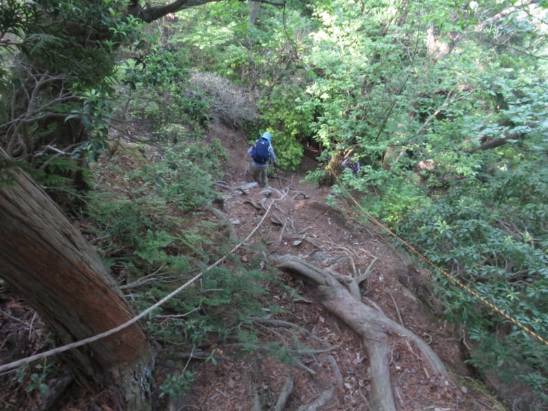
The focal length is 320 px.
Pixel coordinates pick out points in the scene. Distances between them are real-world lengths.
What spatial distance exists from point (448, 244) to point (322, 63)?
22.4 ft

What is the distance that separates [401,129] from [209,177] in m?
4.80

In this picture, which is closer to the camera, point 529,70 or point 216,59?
point 529,70

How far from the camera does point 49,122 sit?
12.0ft

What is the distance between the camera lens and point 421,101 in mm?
7875

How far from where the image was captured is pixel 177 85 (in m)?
4.36

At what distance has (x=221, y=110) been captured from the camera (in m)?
12.9

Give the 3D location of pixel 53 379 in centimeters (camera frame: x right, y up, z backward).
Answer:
(-169, -133, -245)

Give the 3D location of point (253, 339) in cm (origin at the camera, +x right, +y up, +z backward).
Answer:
(-22, -142, -340)

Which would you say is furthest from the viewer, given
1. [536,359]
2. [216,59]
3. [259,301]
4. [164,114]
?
[216,59]

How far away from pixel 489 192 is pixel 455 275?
72.8 inches

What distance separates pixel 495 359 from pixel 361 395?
1.59m

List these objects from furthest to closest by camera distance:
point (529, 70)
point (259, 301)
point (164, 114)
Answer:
1. point (529, 70)
2. point (164, 114)
3. point (259, 301)

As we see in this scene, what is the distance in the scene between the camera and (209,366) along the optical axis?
325 centimetres

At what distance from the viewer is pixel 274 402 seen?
319 cm

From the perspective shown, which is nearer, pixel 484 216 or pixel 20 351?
pixel 20 351

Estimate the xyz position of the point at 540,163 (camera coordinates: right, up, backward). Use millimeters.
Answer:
(4073, 643, -4883)

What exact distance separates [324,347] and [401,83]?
6.59 meters

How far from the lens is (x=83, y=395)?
253 cm

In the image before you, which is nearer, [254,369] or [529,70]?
[254,369]

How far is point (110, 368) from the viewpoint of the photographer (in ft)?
8.33

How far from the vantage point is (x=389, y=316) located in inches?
188

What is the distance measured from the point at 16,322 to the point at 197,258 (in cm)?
205
